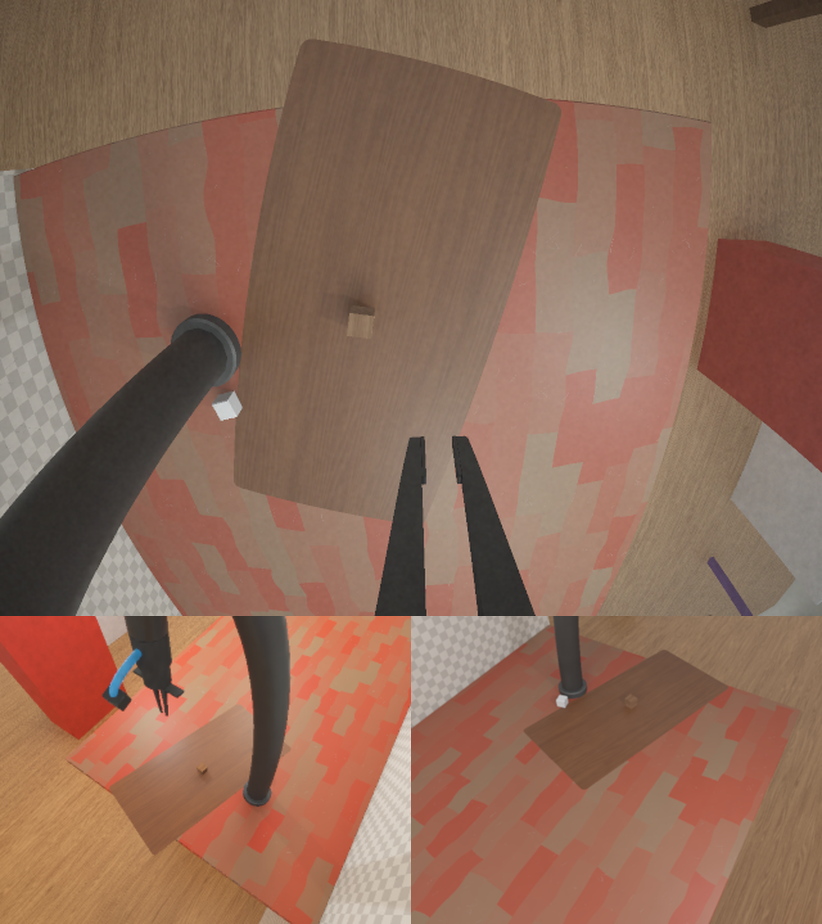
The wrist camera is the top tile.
<question>Robot hand: nearer to the block @ (227, 405) or to the cube @ (361, 322)?</question>
<answer>the cube</answer>
